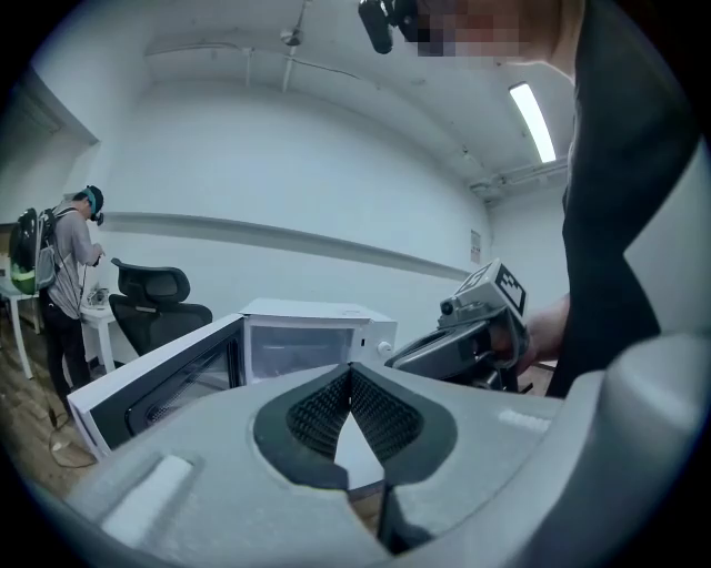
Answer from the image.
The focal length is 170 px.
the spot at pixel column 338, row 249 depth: 1608 millimetres
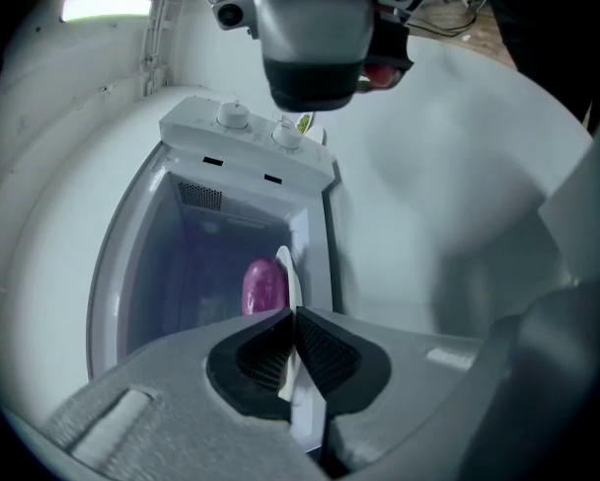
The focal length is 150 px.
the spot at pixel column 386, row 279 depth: 139 millimetres
